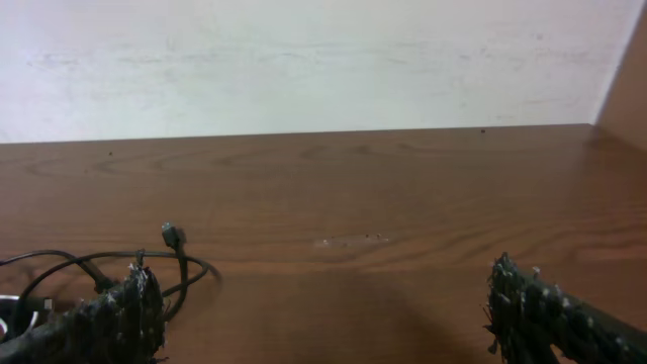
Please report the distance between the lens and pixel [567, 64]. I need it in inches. 22.9
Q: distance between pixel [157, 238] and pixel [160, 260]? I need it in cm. 3.9
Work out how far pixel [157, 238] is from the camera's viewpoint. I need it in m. 0.371
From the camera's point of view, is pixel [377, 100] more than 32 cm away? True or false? true
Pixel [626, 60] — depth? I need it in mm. 571
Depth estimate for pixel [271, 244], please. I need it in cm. 35.7
